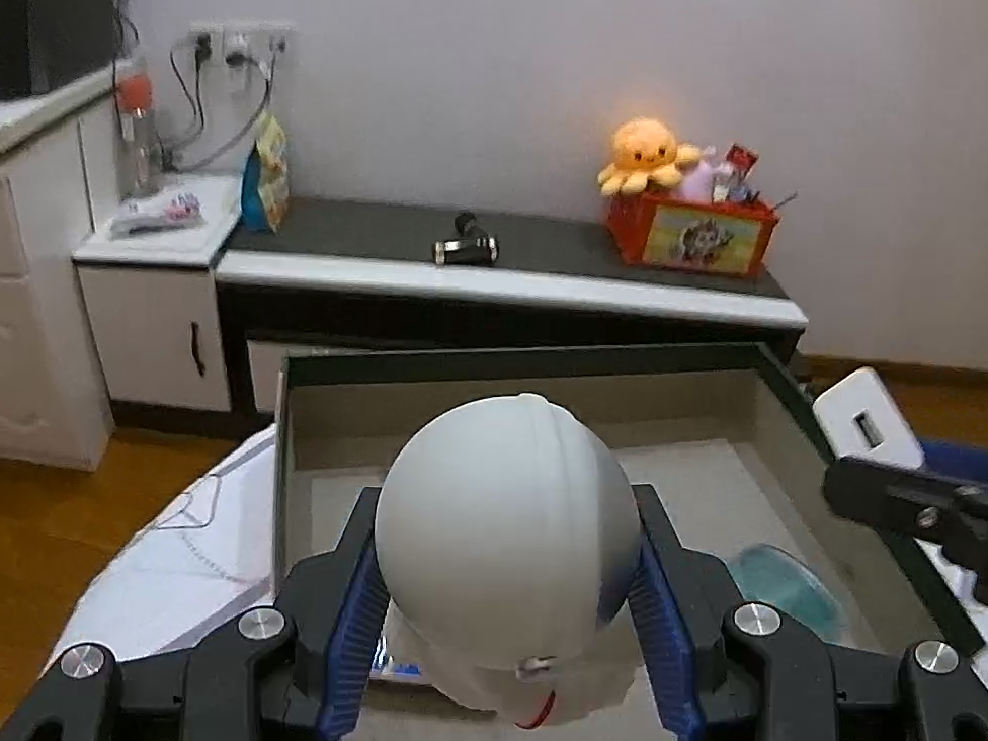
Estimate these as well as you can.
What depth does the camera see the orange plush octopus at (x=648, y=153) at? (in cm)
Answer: Approximately 118.5 cm.
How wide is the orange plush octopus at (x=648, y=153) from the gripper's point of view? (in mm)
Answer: Maybe 156 mm.
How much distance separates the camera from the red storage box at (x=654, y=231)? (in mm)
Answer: 1236 mm or so.
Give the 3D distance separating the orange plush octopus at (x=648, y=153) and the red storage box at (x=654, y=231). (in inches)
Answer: I get 6.3 in.
